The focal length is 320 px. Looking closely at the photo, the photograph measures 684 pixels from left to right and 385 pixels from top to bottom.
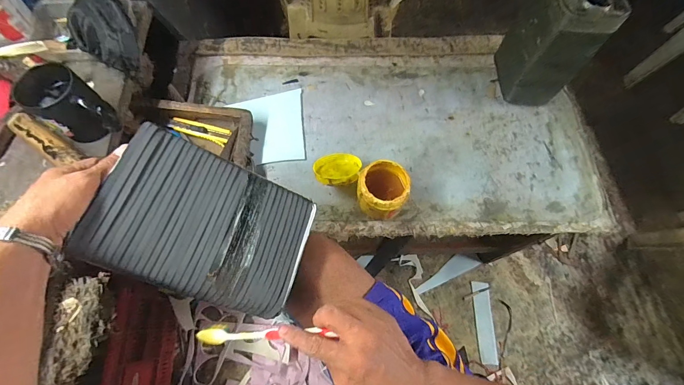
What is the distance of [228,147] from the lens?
2.157ft

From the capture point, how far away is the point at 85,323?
0.49 m

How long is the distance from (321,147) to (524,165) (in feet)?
1.44

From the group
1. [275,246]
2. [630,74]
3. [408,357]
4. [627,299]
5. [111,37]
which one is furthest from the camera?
[630,74]

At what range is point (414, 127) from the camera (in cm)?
71.8

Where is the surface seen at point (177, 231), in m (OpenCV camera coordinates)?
(-0.179, 0.042, 0.348)

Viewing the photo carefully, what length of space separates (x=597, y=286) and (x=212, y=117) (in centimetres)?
125.8

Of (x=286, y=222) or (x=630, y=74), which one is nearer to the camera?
(x=286, y=222)

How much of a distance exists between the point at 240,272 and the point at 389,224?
34.1 centimetres

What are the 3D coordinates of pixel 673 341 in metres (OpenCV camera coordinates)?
(1.005, 0.449, 0.969)

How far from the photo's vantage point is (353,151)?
699mm

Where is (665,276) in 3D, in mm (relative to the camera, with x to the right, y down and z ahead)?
(1029, 267, 1018)

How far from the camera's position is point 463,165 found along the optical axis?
0.69 m

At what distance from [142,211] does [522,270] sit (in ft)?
3.63

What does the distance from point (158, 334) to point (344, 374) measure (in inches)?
31.26

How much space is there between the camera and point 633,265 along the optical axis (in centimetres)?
104.6

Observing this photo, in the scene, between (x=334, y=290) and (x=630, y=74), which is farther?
(x=630, y=74)

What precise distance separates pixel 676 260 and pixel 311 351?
4.195 feet

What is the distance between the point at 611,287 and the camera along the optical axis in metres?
1.04

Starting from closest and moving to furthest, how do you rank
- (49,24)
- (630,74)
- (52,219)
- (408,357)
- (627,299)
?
1. (52,219)
2. (408,357)
3. (49,24)
4. (627,299)
5. (630,74)

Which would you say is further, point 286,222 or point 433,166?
point 433,166

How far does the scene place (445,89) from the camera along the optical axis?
2.495ft

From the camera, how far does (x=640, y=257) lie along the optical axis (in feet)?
3.45
